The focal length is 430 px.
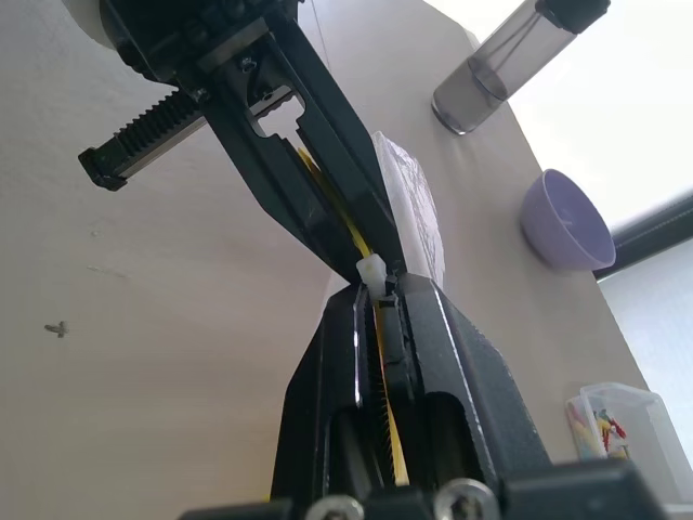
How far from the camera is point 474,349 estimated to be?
6.8cm

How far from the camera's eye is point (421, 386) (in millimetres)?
63

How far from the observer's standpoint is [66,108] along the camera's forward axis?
20.6cm

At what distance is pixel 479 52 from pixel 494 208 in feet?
0.573

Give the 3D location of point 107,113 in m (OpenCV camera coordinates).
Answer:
(-0.123, -0.077, 0.219)

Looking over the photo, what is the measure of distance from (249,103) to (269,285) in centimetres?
13.0

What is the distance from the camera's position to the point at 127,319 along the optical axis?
0.181 metres

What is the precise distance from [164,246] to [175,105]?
10.2 centimetres

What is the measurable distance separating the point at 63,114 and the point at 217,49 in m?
0.139

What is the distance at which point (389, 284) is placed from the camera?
0.094 m

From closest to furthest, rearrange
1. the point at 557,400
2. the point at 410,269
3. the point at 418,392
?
the point at 418,392
the point at 410,269
the point at 557,400

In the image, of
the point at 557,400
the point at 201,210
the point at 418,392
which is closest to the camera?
the point at 418,392

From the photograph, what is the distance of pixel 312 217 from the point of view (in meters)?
0.111

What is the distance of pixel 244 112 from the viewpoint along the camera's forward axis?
0.117m

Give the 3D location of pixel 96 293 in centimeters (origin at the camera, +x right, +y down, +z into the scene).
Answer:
(-10.4, 1.4, 17.8)

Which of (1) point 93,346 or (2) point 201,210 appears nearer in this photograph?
(1) point 93,346

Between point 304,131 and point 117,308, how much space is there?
0.122 metres

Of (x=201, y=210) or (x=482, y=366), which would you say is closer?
(x=482, y=366)

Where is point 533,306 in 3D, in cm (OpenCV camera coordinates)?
(19.4, 4.7, 43.6)

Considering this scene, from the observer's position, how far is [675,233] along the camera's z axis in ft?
2.299

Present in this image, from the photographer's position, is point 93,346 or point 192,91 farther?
point 93,346

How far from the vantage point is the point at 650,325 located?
2.403ft

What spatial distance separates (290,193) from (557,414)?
0.365 m
